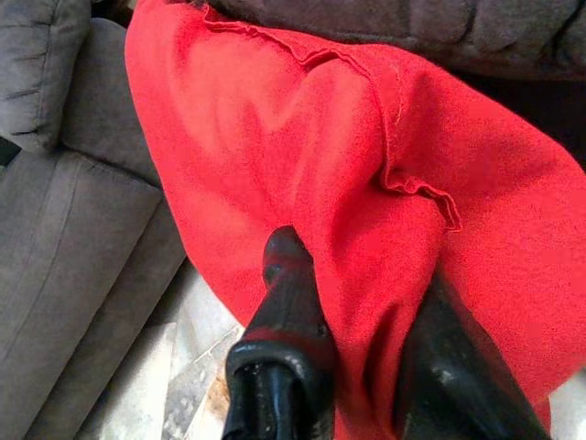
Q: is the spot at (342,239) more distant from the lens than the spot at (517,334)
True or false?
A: False
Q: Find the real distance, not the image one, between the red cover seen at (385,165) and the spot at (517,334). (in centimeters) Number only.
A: 5.3
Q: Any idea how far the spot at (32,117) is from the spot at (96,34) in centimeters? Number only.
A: 16.4
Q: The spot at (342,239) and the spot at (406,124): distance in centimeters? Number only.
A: 2.9
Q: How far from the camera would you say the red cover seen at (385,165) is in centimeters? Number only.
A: 7.1
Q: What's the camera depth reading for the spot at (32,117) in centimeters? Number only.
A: 56.1
